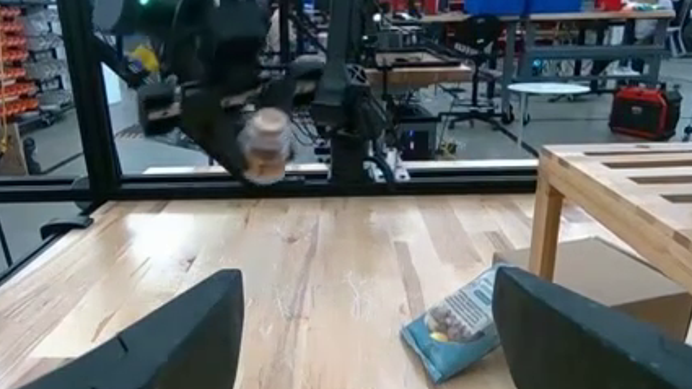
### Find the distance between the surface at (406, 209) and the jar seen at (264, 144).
About 318 mm apart.

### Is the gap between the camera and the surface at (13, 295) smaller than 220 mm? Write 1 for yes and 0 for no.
0

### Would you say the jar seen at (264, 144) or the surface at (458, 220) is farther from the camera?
The surface at (458, 220) is the farther one.

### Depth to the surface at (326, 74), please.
I'd estimate 700 mm.

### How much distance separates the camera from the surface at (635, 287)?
Roughly 402 mm.

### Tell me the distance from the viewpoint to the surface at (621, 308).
It's 385 mm away.

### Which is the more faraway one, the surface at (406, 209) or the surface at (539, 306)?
That's the surface at (406, 209).

